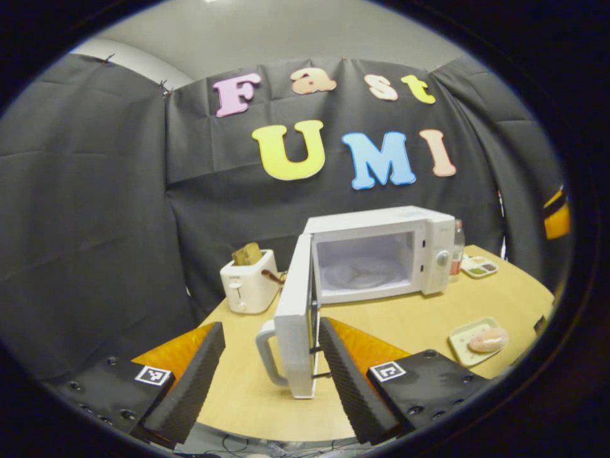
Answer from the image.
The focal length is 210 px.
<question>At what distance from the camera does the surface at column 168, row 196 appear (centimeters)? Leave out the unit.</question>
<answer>83.2</answer>
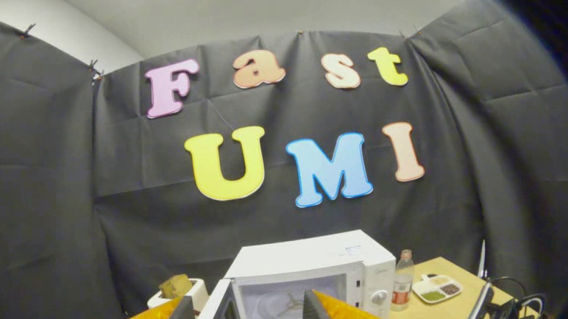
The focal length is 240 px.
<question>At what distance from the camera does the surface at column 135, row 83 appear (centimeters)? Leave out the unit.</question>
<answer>104.3</answer>
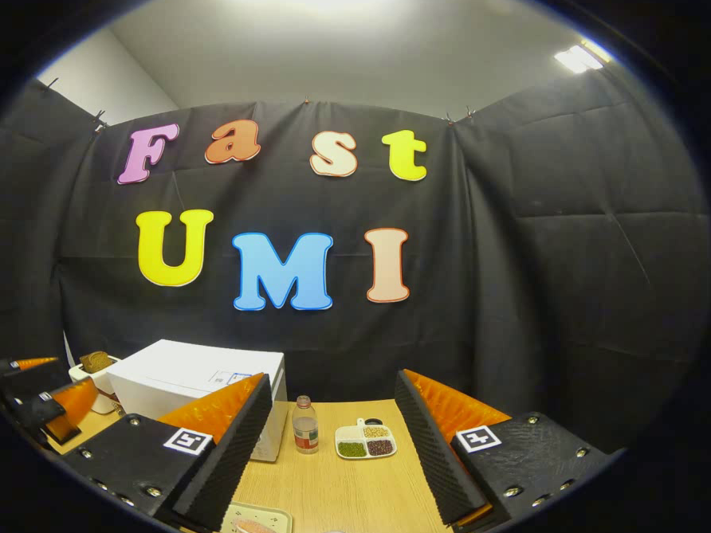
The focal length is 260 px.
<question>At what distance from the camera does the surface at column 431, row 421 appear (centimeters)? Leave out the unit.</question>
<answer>8.9</answer>
